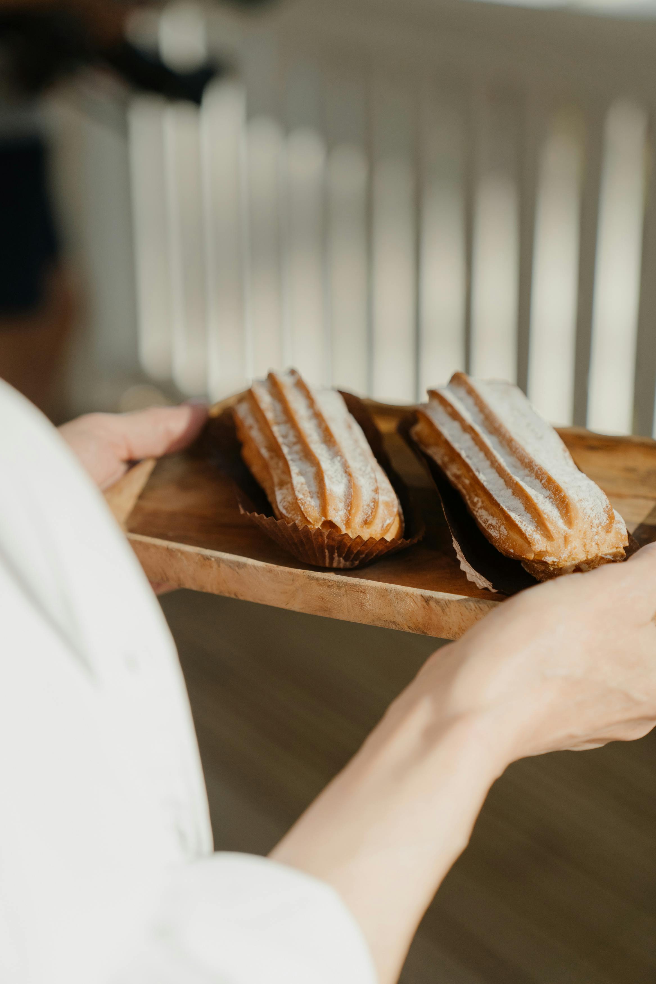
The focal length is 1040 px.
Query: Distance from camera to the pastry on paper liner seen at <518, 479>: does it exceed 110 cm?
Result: nope
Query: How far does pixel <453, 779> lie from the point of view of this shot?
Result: 31.8 cm
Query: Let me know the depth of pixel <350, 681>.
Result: 53.8 cm
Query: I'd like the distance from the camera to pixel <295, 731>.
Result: 50.7 cm
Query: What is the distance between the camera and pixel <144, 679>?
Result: 29.7 cm
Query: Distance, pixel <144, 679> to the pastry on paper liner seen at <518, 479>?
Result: 21.4 cm
